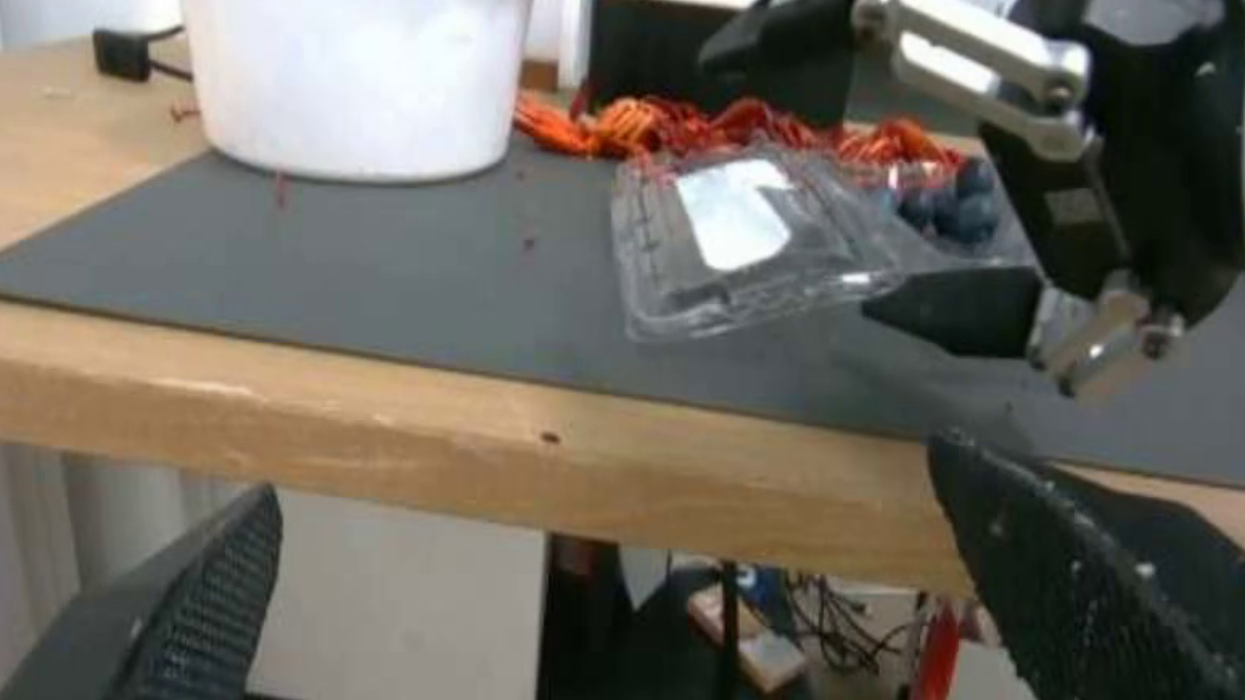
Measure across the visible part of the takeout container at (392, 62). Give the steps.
Real size: about 18.3 cm
Edge pixels: (191, 43), (519, 75)
Size in the image = sqrt((519 - 191)^2 + (75 - 43)^2) = 330 px
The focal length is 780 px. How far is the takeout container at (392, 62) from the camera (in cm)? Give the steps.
Depth = focal length * real size / size in the image = 780 * 18.3 / 330 = 43.3 cm
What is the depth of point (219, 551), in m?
0.095
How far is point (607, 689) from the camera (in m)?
1.208
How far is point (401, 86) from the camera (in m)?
0.409
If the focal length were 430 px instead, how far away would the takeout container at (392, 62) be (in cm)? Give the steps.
Depth = focal length * real size / size in the image = 430 * 18.3 / 330 = 23.8 cm
